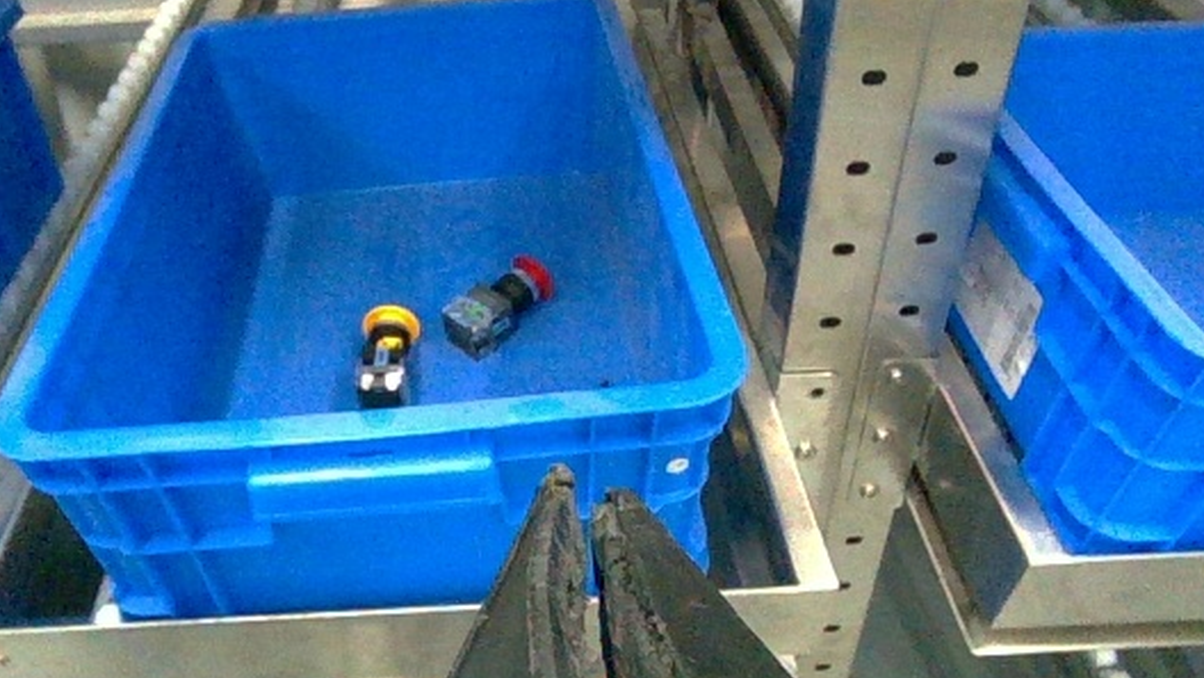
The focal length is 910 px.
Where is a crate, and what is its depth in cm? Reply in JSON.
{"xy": [263, 473], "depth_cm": 37.8}
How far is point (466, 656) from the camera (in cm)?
7.2
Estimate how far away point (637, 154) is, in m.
0.535
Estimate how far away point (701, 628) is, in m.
0.075
